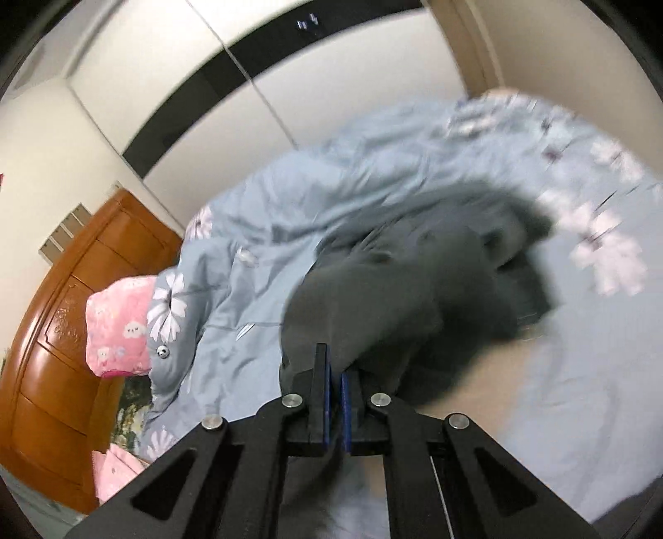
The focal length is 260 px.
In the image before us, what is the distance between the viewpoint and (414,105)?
665mm

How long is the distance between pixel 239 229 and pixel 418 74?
1.24 meters

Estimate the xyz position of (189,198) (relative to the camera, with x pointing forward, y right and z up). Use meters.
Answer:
(1.492, -0.971, 0.593)

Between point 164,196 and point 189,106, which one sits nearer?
point 189,106

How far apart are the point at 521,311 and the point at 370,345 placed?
0.20 meters

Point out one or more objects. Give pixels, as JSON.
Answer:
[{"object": "wooden headboard", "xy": [54, 331]}]

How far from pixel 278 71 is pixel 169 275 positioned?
1.15 meters

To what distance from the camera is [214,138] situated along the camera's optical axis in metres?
1.20

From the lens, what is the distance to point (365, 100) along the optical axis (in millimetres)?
1078

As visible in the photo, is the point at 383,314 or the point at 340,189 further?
the point at 340,189

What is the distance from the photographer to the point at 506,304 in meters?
0.19

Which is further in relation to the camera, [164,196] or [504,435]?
[164,196]

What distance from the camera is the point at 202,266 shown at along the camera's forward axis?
56.1 centimetres

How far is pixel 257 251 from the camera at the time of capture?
56.7cm

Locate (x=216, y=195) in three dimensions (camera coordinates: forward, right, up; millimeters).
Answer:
(1491, -753, 593)

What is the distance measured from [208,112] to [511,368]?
5.366ft

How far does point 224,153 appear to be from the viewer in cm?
128.6

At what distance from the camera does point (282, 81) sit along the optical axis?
38.96 inches
